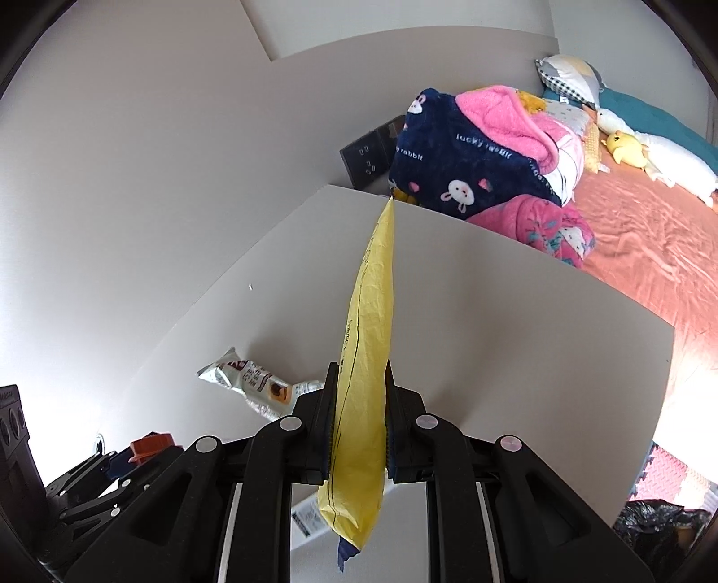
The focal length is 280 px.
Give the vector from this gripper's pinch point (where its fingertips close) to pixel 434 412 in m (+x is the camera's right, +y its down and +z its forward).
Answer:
(0.050, 0.040, 0.046)

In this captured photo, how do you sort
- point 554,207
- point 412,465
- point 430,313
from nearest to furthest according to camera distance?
point 412,465
point 430,313
point 554,207

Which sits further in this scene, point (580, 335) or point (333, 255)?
point (333, 255)

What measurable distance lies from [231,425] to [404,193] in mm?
422

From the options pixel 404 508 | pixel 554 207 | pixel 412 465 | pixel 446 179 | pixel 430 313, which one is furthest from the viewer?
pixel 446 179

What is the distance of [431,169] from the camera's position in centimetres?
37.6

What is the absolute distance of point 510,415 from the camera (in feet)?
0.51

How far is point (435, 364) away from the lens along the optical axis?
195 mm

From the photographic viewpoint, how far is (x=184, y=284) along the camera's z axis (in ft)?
1.03

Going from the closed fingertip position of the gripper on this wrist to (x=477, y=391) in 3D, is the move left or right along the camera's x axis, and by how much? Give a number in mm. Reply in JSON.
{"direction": "right", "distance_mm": 81}

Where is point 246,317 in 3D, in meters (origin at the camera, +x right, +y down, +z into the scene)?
(-0.124, 0.018, 0.286)

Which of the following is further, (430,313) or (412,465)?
(430,313)

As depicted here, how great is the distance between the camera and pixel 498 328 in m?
0.19

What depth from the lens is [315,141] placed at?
354 mm

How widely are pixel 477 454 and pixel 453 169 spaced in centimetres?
38.4

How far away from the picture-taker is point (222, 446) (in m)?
0.07

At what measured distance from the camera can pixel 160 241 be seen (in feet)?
0.88

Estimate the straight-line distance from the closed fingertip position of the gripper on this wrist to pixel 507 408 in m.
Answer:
0.11

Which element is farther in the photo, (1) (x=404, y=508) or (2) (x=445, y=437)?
(1) (x=404, y=508)

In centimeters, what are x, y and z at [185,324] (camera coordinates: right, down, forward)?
(-23.4, 3.1, 31.7)

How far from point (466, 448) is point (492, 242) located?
0.742ft

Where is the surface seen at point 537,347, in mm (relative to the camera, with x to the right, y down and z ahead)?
(133, 34, 174)

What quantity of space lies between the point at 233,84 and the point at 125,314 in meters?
0.32

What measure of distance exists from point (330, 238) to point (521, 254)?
210mm

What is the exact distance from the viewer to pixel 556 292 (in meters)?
0.19

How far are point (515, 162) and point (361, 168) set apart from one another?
9.84 inches

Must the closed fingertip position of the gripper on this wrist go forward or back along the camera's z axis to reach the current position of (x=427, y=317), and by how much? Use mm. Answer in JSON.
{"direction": "forward", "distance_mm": 91}
